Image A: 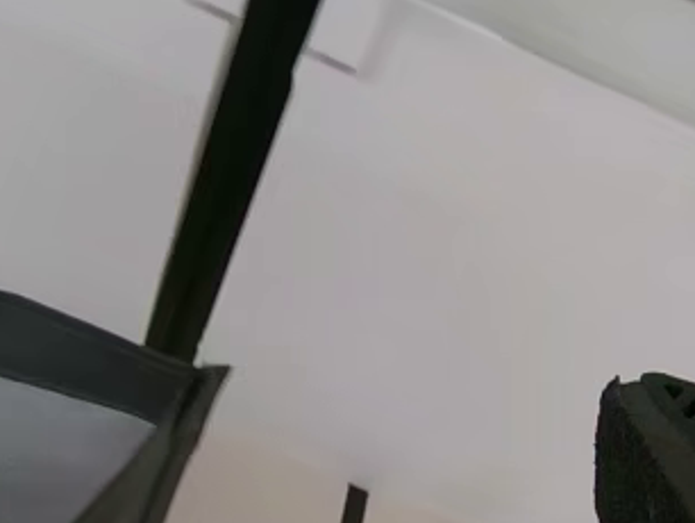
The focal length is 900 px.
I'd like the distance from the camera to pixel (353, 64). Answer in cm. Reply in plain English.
Depth: 50.2 centimetres.
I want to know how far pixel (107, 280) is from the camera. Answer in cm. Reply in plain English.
The depth is 65.0 centimetres.
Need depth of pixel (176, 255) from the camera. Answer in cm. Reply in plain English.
Depth: 62.0 centimetres.
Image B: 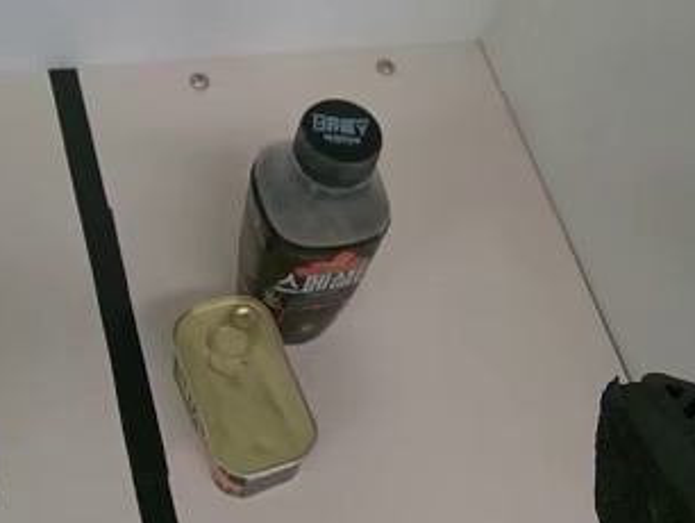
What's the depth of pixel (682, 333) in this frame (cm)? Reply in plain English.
About 53.5 centimetres.
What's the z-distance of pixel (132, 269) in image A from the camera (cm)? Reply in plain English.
63.7 centimetres from the camera.
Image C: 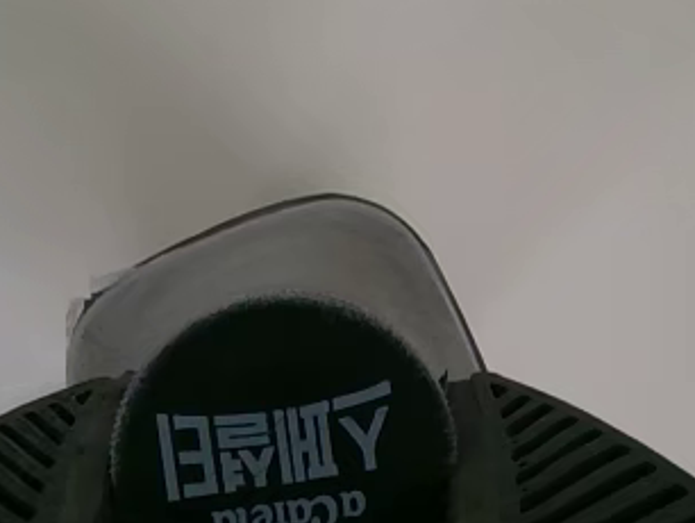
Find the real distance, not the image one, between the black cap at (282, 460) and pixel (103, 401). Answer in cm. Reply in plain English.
About 3.1 centimetres, straight-line.
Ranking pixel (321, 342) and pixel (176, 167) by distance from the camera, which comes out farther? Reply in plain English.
pixel (176, 167)
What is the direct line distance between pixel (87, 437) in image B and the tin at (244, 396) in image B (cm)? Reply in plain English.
It's about 9.4 centimetres.
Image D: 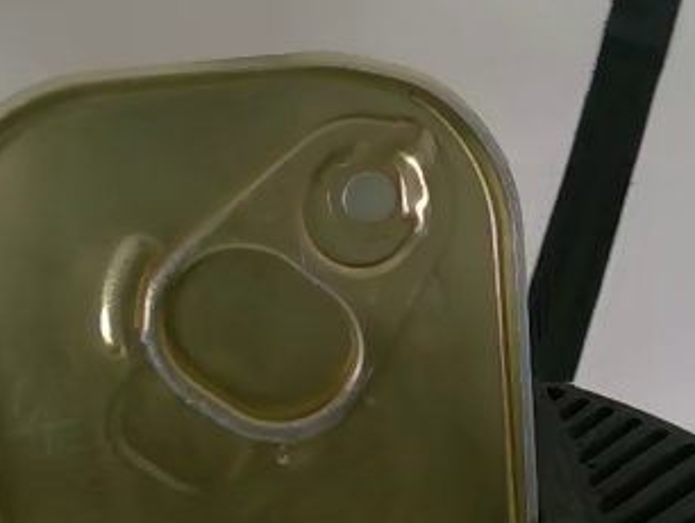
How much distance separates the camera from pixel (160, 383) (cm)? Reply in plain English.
Pixel (160, 383) sits about 8.4 centimetres away.
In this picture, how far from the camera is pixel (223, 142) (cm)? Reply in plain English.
I'd estimate 8.5 centimetres.
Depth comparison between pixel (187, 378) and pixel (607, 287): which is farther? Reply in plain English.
My answer is pixel (607, 287).
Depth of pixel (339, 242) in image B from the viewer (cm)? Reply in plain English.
Roughly 44.5 centimetres from the viewpoint.
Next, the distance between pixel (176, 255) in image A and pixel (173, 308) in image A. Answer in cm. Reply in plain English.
That's roughly 5.0 centimetres.
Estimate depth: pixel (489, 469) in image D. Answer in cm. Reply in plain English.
It's roughly 8.8 centimetres from the lens.
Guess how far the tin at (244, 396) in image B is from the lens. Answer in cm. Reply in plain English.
About 47.1 centimetres from the camera.
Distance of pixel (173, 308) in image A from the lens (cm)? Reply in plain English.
Pixel (173, 308) in image A sits about 65.2 centimetres away.
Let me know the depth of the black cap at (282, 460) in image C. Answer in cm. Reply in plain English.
9.4 centimetres.
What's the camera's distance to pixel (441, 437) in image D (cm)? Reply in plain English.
Close to 8.8 centimetres.
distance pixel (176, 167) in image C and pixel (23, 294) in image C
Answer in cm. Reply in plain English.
The distance is about 5.7 centimetres.
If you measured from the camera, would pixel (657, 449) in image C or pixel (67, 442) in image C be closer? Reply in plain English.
That's pixel (67, 442) in image C.
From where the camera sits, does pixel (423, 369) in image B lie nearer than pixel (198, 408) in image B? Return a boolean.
False
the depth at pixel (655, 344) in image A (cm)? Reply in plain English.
About 58.9 centimetres from the camera.
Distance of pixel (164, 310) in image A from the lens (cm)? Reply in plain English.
That's 65.5 centimetres.
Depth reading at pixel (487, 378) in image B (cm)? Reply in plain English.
It's about 56.1 centimetres away.
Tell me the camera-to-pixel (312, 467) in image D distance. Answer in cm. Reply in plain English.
8.6 centimetres or so.
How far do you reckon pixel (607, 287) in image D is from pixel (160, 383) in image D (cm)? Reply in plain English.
The distance is about 17.9 centimetres.
